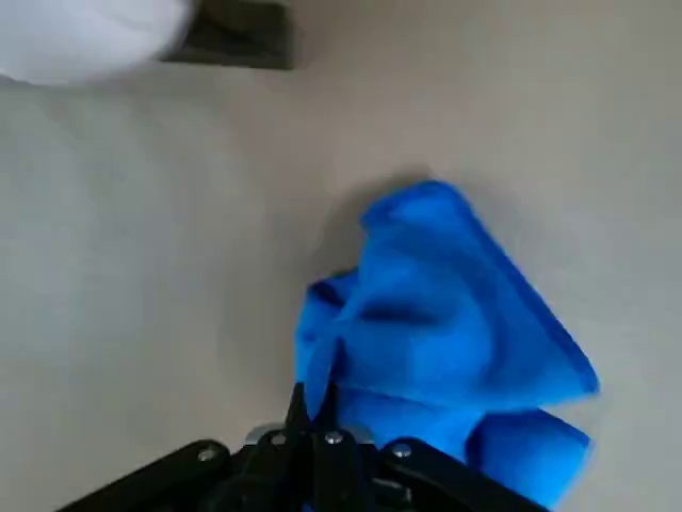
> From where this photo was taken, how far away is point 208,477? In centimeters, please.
about 9.5 cm
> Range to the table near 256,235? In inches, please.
about 7.7 in
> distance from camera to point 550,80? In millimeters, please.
about 175 mm
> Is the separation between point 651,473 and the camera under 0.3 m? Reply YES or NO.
YES
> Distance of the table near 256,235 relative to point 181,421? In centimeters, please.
about 10.8 cm
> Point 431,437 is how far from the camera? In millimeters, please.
about 154 mm
